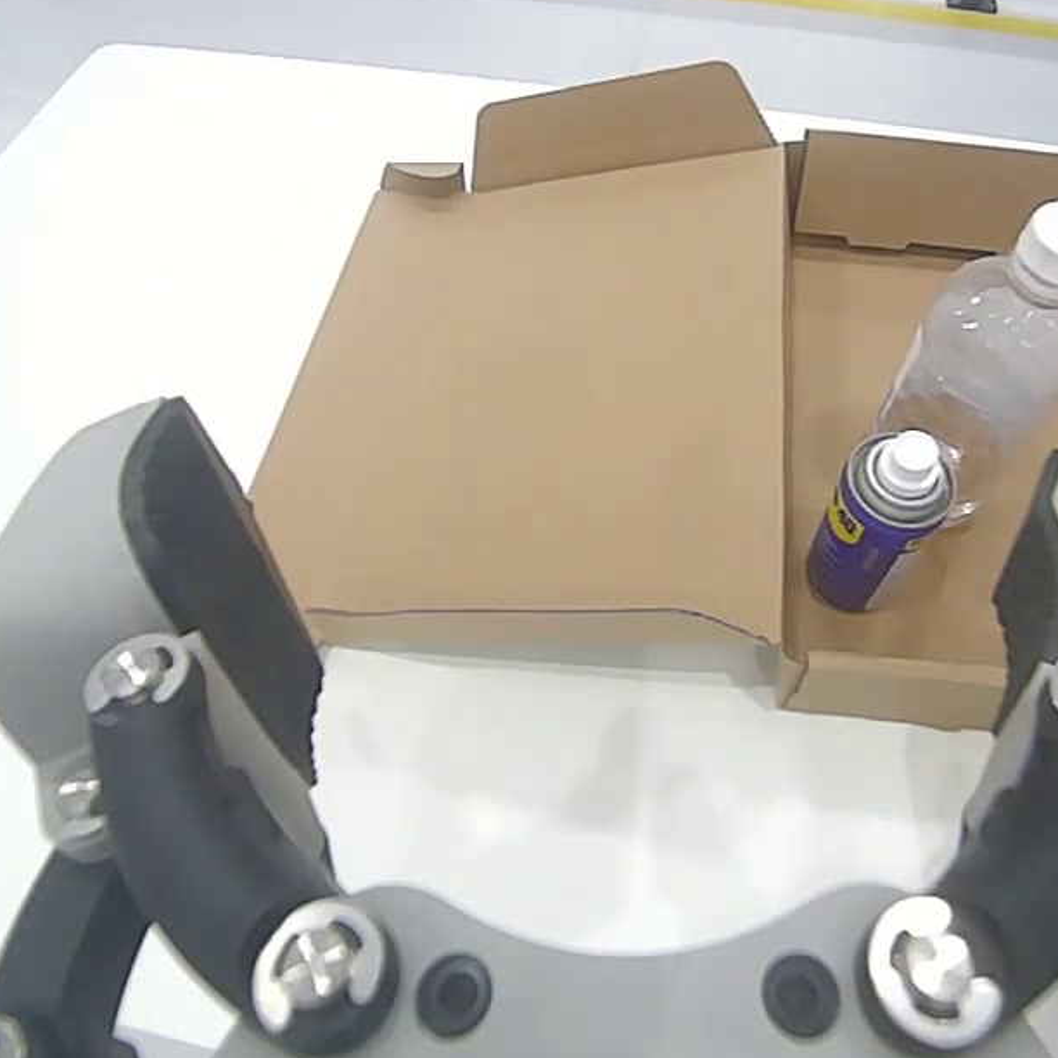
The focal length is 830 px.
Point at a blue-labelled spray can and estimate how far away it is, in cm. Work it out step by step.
Location: (892, 498)
Edges: (832, 498), (924, 539)
Span in pixels = sqrt((924 - 832)^2 + (539 - 498)^2) = 101 px
Physical span ≈ 3.8 cm
Distance = focal length * physical span / span in pixels = 830 * 3.8 / 101 = 31.2 cm
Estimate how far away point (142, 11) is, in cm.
222.8
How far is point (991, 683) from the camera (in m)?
0.314
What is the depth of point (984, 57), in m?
2.096
